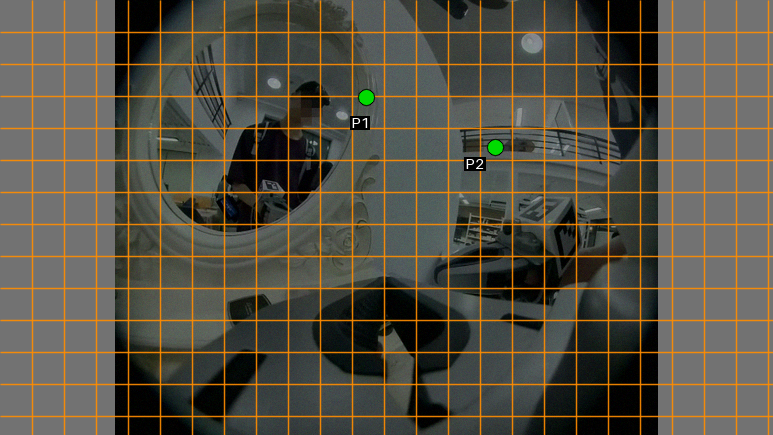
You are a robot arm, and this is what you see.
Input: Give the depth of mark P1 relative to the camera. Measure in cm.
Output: 26.9
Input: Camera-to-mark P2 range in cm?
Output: 259.2
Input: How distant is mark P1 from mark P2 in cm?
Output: 409.5
